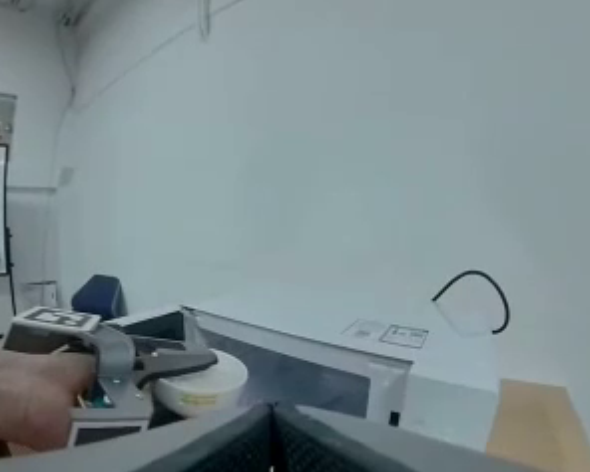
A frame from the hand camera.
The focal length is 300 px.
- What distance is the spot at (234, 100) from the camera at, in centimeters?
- 106.1 centimeters
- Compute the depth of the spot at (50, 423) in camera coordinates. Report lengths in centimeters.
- 13.6 centimeters
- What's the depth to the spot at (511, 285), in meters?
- 0.628 meters
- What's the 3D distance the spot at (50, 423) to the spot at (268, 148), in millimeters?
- 943 millimeters
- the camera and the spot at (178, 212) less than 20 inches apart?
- no
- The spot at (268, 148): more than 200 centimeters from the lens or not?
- no
